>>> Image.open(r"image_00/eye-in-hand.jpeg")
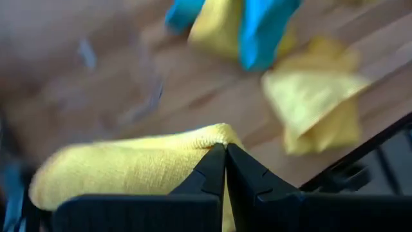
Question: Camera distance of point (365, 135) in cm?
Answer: Approx. 41.2 centimeters.

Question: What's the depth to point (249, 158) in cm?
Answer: Approx. 8.5 centimeters.

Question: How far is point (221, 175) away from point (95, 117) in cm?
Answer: Approx. 29.8 centimeters.

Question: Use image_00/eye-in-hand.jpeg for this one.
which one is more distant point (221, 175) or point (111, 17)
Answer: Point (111, 17).

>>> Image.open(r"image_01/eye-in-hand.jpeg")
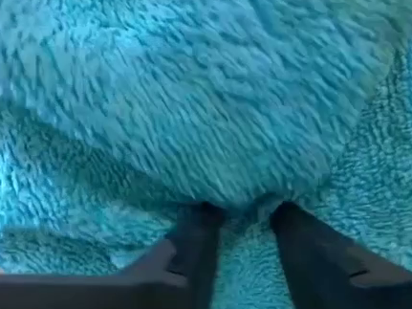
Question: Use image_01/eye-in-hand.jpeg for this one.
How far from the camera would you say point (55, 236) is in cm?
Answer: Approx. 11.5 centimeters.

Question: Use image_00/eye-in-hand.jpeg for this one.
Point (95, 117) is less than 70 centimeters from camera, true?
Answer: Yep.

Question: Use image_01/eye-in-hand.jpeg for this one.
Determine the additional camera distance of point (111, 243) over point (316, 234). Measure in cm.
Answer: Approx. 3.6 centimeters.

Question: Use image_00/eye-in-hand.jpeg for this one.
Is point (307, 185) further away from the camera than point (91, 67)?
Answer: Yep.

